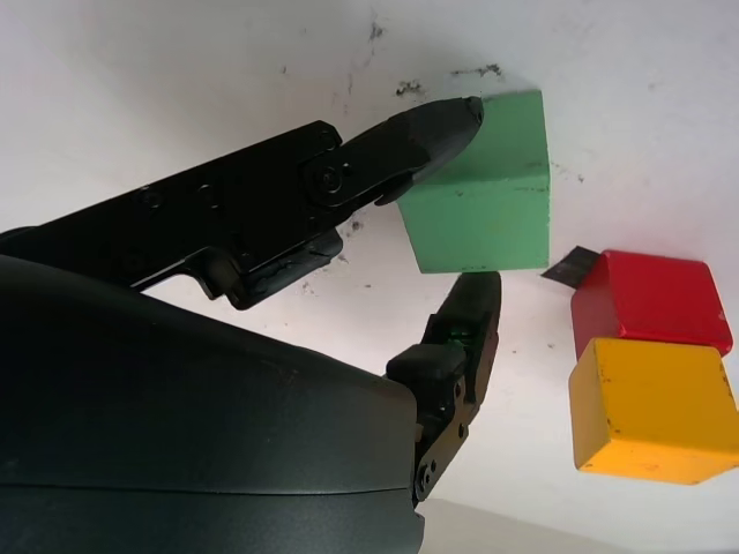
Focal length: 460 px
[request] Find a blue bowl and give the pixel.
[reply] No blue bowl in this image
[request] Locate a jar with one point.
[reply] Not in frame
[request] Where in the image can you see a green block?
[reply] (484,189)
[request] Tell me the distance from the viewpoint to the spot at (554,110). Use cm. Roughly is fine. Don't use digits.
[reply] Seventeen centimetres
